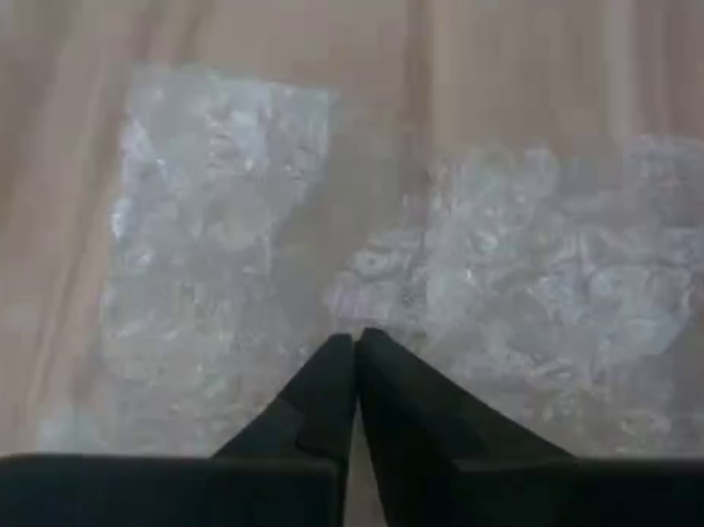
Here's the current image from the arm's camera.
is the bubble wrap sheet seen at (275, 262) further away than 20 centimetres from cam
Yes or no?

No.

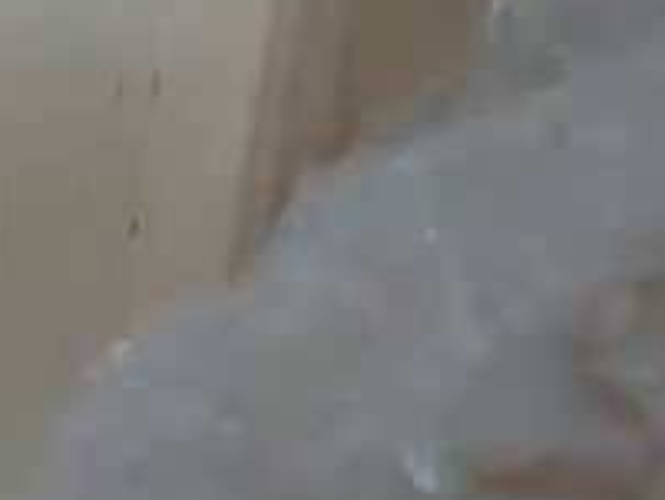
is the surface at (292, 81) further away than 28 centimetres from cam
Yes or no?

No.

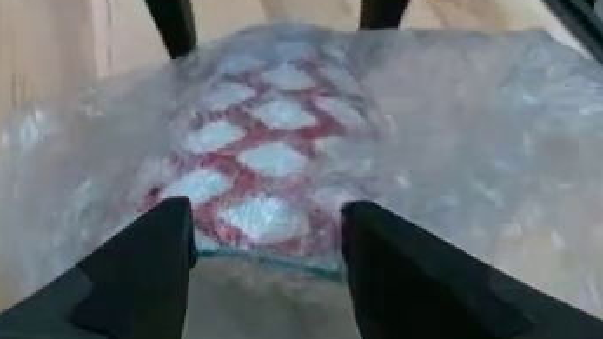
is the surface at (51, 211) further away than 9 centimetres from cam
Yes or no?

Yes.

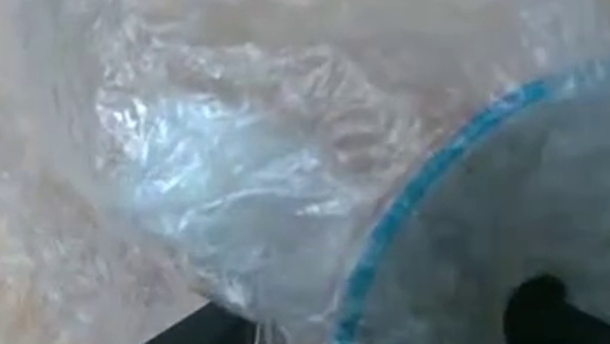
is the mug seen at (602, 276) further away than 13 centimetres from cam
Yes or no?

No.

